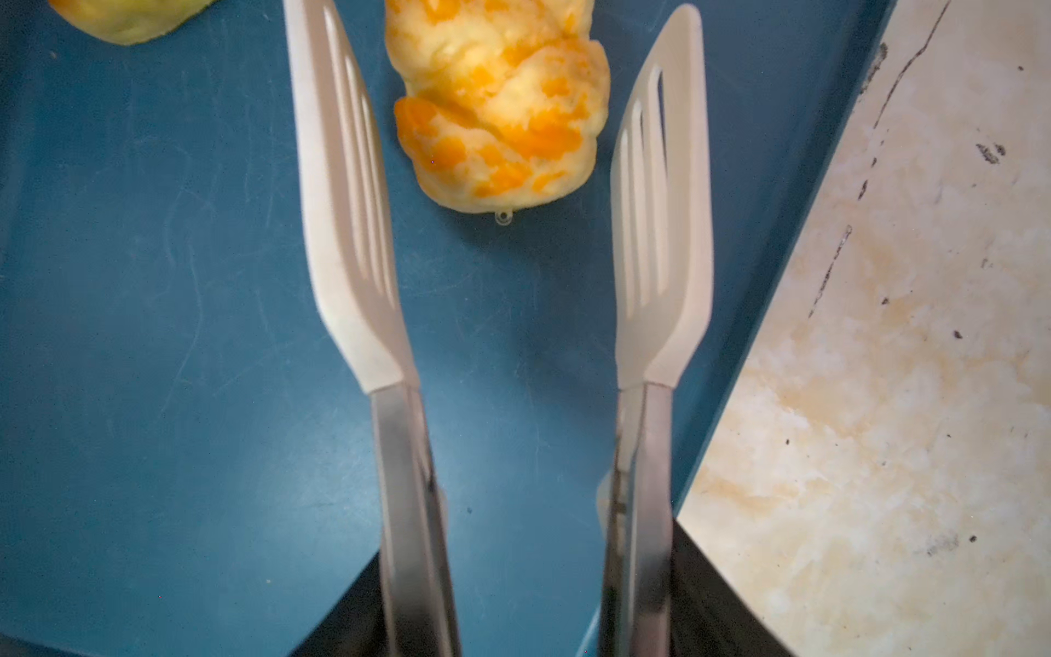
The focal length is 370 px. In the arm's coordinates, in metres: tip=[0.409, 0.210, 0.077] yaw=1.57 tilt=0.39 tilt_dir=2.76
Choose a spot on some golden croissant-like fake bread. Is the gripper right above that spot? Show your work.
Golden croissant-like fake bread: pixel (501, 67)
Going straight down, the gripper lands at: (507, 437)
Gap right in the picture ≈ -0.005 m
Gap up in the picture ≈ 0.109 m
Picture right, in the arm's axes = (cos(yaw), sin(yaw)) = (cos(1.57), sin(1.57)) = (0.001, 1.000)
Picture up, in the arm's axes = (-sin(yaw), cos(yaw)) = (-1.000, 0.001)
Move = gap right · picture right + gap up · picture up = -0.005 · (0.001, 1.000) + 0.109 · (-1.000, 0.001) = (-0.109, -0.005) m
Target = tip + move = (0.409, 0.210) + (-0.109, -0.005) = (0.300, 0.205) m
Distance to move = √((-0.109)² + (-0.005)²) = 0.109 m
Lined up (within 0.02 m)? 0.109 ≥ 0.02, so no
